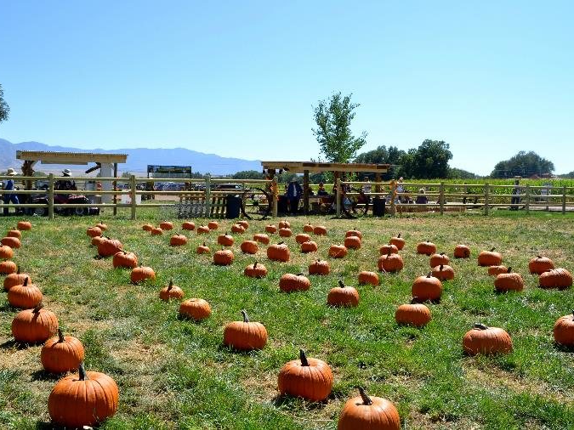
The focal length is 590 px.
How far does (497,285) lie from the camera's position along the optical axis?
27.7 feet

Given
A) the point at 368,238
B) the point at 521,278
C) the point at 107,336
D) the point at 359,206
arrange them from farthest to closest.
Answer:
the point at 359,206 > the point at 368,238 > the point at 521,278 > the point at 107,336

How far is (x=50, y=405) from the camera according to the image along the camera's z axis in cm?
409

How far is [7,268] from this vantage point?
365 inches

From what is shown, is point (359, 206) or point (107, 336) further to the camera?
point (359, 206)

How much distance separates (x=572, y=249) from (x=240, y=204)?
11.2m

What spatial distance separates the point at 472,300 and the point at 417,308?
145 centimetres

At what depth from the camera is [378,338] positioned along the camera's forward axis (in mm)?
6077

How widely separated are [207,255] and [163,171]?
31756 mm

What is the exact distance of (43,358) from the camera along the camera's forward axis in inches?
200

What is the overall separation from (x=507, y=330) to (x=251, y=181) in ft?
53.6

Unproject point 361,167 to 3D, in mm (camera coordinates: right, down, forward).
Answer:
(3346, -2110, 26119)

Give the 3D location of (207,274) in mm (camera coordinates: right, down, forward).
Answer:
(-1285, 975, 9572)

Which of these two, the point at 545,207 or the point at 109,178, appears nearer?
the point at 109,178

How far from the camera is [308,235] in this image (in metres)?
14.2

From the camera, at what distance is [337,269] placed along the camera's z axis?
10.4m

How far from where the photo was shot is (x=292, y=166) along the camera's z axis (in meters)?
24.4

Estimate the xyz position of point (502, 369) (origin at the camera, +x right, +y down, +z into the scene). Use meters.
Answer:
(1.92, 1.37, 5.15)

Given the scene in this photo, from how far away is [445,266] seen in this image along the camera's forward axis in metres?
9.46

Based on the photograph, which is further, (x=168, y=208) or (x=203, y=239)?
(x=168, y=208)

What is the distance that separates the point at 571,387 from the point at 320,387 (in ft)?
6.77

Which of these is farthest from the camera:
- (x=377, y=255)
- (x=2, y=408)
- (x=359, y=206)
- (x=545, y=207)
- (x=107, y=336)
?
(x=545, y=207)

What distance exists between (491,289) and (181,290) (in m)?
4.48
